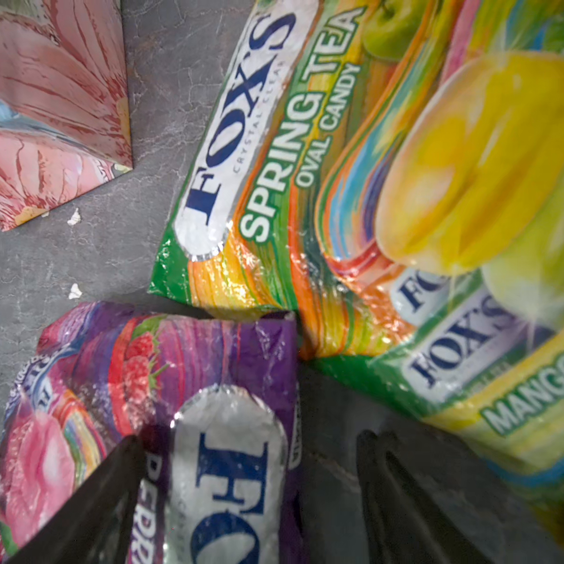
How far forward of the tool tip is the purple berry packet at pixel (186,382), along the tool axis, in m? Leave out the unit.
0.009
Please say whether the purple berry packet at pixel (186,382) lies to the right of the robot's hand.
no
